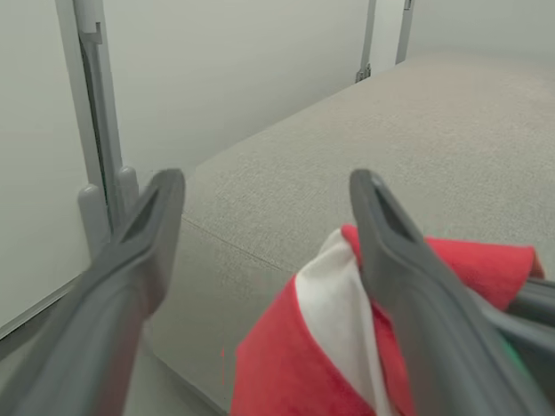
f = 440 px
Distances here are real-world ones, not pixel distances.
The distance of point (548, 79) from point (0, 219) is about 105.6 cm.
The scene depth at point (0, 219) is 63.7 cm.
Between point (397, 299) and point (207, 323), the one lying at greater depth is point (207, 323).
